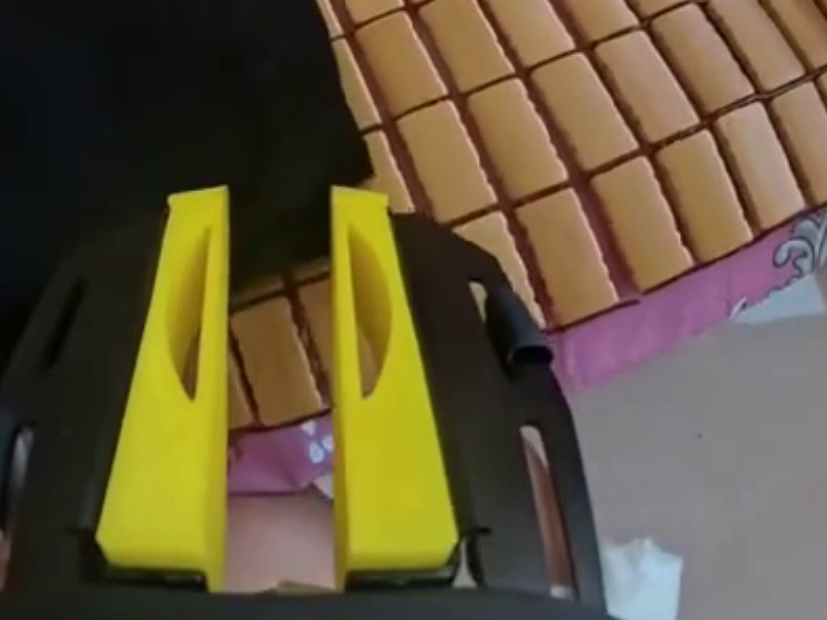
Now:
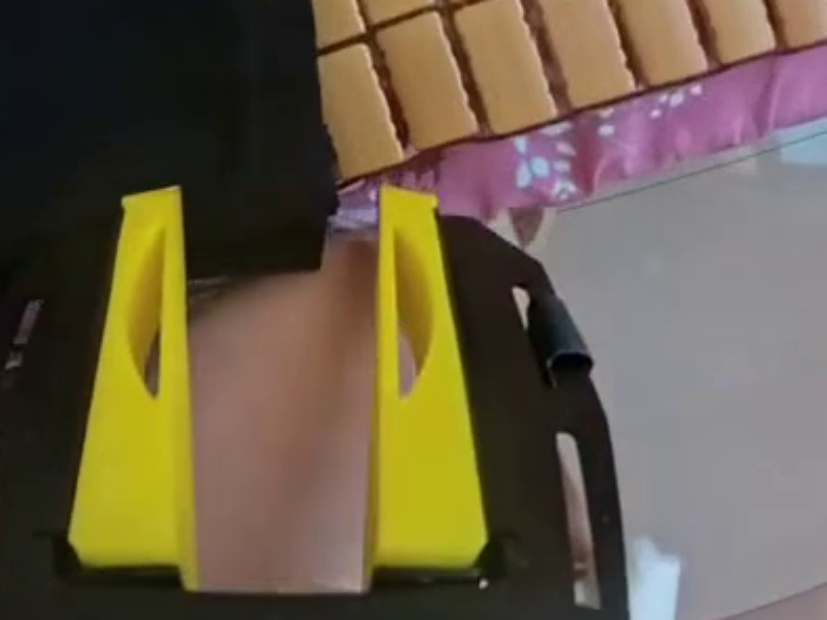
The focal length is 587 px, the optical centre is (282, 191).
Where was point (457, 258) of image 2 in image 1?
on the gripper
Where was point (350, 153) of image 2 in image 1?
hidden
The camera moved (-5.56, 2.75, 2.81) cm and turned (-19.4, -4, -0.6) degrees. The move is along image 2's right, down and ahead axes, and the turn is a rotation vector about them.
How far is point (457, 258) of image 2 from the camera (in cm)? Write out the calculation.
Same point in image 1: it moves with the camera, so can't triangulate
Estimated depth ≈ 9.6 cm
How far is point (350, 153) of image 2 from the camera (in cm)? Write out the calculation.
Same point in image 1: hidden, so can't triangulate
Estimated depth ≈ 18.2 cm
